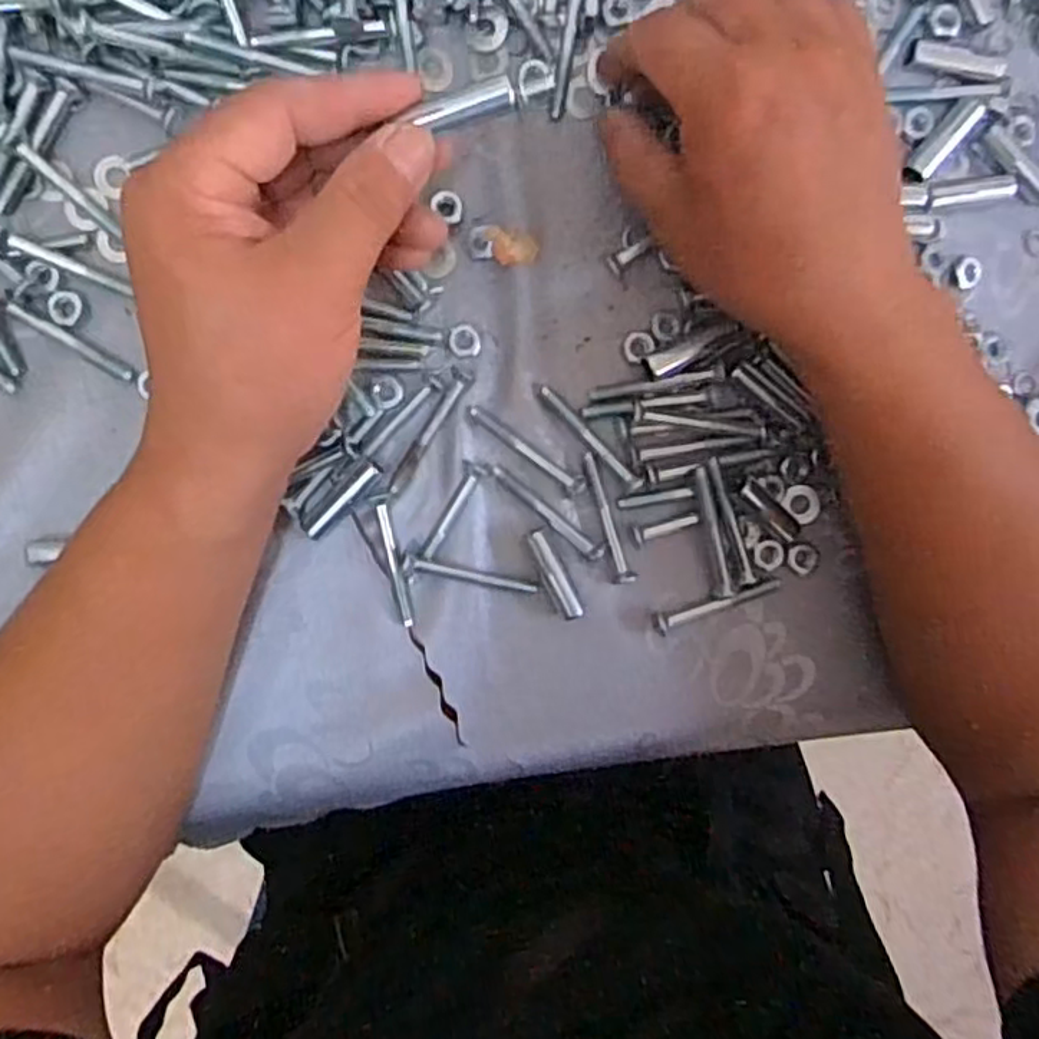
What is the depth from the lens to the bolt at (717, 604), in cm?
35.6
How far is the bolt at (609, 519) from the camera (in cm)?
35.0
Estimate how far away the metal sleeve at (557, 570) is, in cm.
34.9
